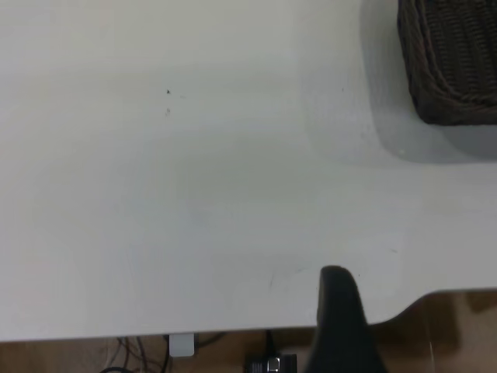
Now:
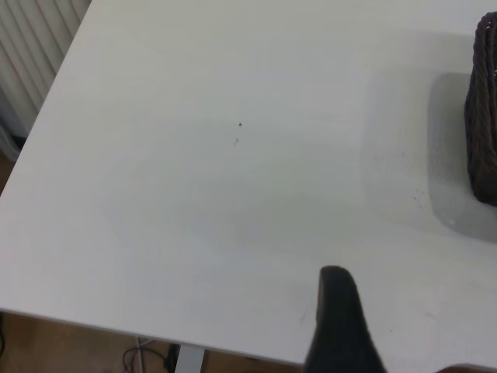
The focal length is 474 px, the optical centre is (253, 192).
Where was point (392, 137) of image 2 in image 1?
[329, 73]
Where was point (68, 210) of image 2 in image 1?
[5, 221]
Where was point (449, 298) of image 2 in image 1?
[409, 228]
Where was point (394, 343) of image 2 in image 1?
[364, 284]
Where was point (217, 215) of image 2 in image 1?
[165, 194]
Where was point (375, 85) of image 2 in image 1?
[302, 18]
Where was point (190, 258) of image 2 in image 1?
[146, 245]
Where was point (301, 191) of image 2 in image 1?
[246, 150]
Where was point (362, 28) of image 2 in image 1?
out of view
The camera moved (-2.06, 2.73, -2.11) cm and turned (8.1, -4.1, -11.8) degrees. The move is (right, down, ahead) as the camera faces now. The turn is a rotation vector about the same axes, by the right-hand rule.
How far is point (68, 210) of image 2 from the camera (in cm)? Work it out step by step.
Match in image 1: (5, 221)
Lens distortion: small
With the camera's turn undone = (5, 221) rotated by (-8.1, 4.1, 11.8) degrees = (37, 239)
Parallax in x = 37 - 68 = -31 px
Pixels from centre = 37 - 253 = -216 px
Depth = (focal length × move right - pixels from centre × move ahead) / parallax = (474 × (-2.06) - (-216) × (-2.11)) / (-31) = (-976.44 - 455.76) / (-31) = -1432.2 / (-31) = 46.2 cm
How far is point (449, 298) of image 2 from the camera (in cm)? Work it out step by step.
Match in image 1: (409, 228)
Lens distortion: small
With the camera's turn undone = (409, 228) rotated by (-8.1, 4.1, 11.8) degrees = (434, 335)
Parallax in y = 335 - 298 = 37 px
Pixels from centre = 335 - 192 = 143 px
Depth = (focal length × move down - pixels from centre × move ahead) / parallax = (474 × 2.73 - 143 × (-2.11)) / 37 = (1294.02 - (-301.73)) / 37 = 1595.75 / 37 = 43.1 cm
